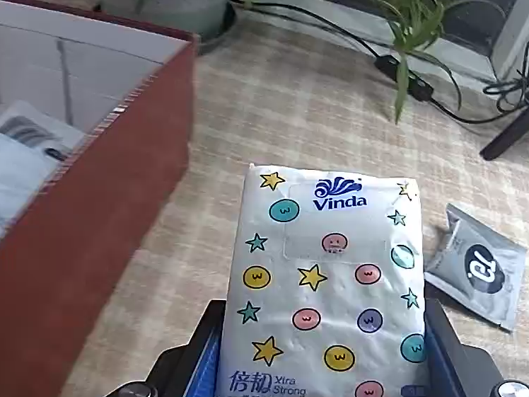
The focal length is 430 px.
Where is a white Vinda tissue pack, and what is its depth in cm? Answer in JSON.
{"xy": [327, 294], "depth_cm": 10.2}
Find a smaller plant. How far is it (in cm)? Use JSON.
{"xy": [408, 25], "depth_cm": 36.2}
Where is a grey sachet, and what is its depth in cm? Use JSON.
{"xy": [479, 269], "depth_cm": 28.1}
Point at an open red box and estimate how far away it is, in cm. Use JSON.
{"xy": [51, 251], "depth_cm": 13.5}
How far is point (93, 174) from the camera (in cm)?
15.3
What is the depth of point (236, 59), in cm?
38.3
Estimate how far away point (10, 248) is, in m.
0.109
